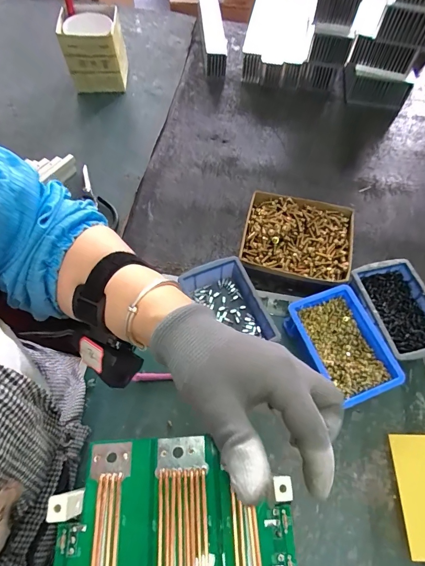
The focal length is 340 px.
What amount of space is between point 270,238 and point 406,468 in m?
0.35

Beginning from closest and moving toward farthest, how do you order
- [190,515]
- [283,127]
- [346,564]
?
[190,515] < [346,564] < [283,127]

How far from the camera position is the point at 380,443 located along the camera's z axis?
42.5 centimetres

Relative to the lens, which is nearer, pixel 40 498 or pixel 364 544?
pixel 40 498

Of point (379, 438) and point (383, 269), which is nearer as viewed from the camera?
point (379, 438)

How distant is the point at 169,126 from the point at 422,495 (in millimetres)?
729

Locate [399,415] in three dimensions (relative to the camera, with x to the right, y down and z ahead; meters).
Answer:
(0.252, 0.179, 0.444)

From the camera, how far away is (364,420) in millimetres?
440

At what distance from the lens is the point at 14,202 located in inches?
10.45

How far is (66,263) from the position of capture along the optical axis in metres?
0.29

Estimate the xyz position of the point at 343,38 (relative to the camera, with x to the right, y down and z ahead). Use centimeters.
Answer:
(27.5, -51.2, 72.1)

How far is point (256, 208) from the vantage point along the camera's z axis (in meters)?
0.57

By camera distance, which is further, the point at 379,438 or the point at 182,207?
the point at 182,207

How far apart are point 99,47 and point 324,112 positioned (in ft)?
1.60

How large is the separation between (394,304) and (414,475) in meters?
0.23

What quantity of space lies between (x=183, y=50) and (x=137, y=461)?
0.90 m

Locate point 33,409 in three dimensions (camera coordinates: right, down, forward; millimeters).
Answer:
(-120, 85, 228)

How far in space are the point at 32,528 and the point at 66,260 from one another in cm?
24.1

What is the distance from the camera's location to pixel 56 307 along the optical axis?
31.2 centimetres

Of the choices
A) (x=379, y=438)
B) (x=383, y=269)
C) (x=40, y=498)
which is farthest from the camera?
(x=383, y=269)

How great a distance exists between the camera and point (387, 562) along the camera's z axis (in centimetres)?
36.8

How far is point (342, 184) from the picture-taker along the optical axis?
65.3 cm

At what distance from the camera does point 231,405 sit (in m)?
0.20
